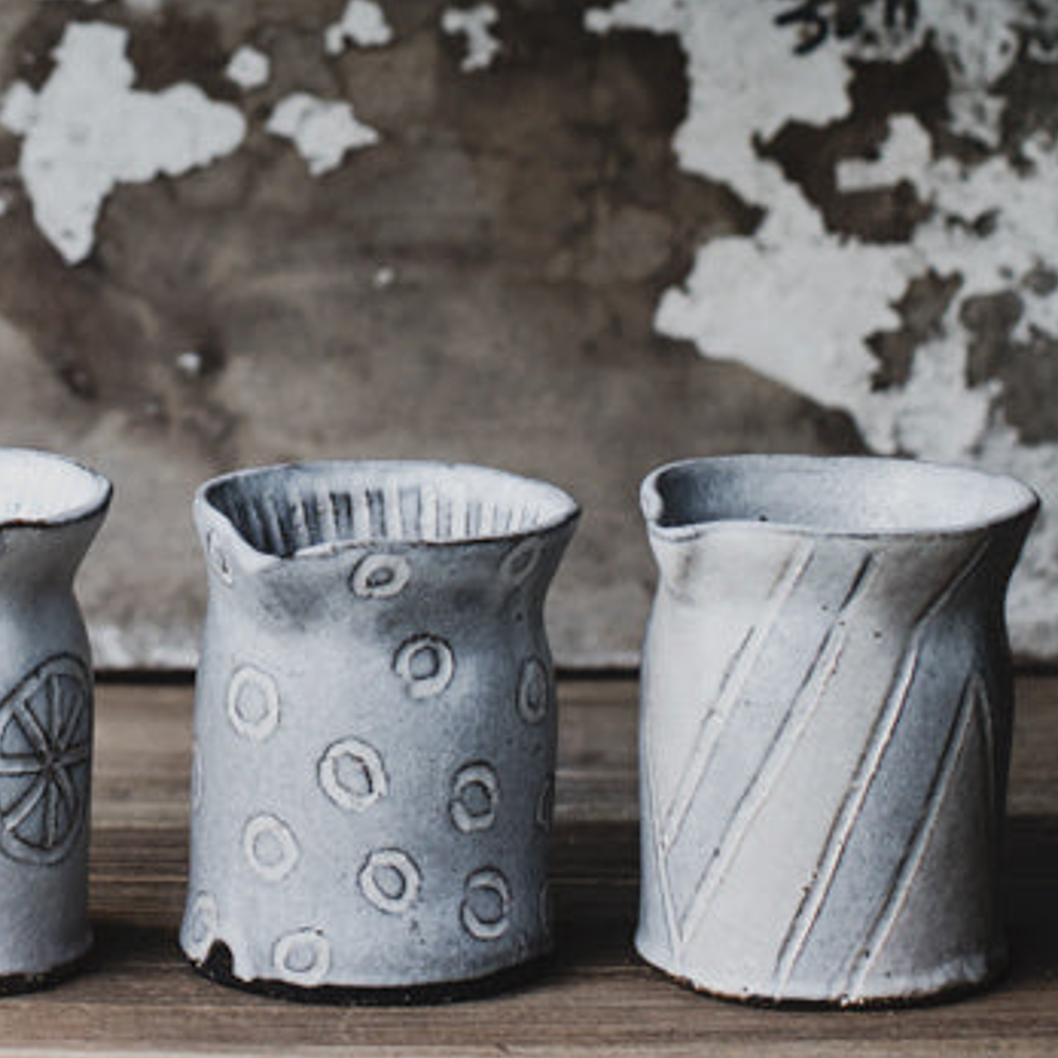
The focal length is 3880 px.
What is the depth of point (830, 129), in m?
0.992
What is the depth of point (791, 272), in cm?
99.4
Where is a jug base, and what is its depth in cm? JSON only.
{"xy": [839, 998], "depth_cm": 73.5}
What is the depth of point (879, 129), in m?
0.991
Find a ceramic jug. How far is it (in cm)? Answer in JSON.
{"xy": [827, 727], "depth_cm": 73.1}
